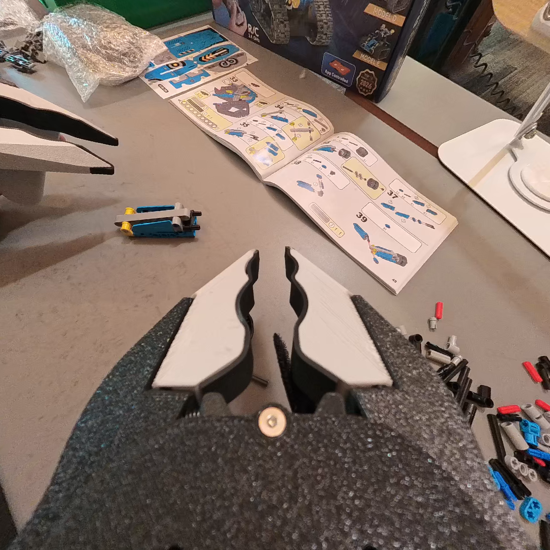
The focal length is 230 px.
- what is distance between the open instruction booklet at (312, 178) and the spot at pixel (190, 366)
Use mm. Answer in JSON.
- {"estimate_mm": 235}
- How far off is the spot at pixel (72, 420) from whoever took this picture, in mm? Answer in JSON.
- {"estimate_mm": 162}
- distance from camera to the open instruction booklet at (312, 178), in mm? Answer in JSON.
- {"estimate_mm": 251}
